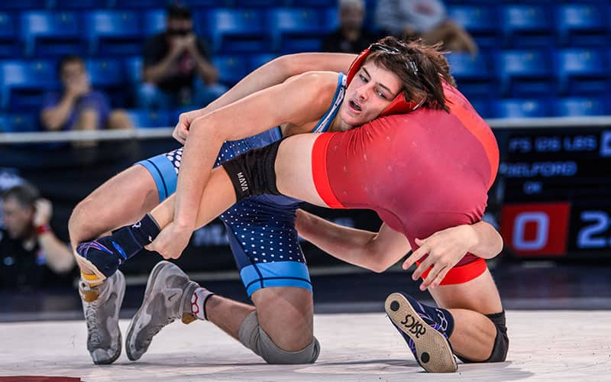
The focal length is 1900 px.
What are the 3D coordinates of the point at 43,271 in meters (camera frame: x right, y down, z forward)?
(-1.52, 0.47, 11.02)

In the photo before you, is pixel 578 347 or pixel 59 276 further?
pixel 59 276

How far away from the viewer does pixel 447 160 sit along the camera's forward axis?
539cm

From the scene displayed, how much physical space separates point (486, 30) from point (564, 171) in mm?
4031

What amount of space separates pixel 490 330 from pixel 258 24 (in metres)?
9.59

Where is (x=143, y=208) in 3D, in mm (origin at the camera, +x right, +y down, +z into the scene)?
(-517, 57, 6078)

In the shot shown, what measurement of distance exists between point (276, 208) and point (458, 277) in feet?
4.12

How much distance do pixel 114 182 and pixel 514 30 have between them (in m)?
10.1

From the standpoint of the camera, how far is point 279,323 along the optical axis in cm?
636

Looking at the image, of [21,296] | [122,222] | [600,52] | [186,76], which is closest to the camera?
[122,222]

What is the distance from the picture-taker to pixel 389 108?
18.5ft

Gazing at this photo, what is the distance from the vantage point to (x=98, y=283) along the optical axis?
20.1 ft

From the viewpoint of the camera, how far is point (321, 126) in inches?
230

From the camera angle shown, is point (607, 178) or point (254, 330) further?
point (607, 178)

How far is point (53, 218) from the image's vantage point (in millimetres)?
10984

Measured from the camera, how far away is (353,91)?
18.4ft

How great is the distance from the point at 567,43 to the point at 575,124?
13.9 ft

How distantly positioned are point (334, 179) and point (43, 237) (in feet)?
18.2

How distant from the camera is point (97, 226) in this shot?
5961 millimetres

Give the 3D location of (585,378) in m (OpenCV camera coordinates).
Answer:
(0.72, 0.48, 4.88)

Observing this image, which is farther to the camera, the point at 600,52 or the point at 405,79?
the point at 600,52

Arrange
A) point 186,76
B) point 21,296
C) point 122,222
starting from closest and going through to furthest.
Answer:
point 122,222 → point 21,296 → point 186,76

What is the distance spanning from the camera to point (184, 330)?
8086 mm
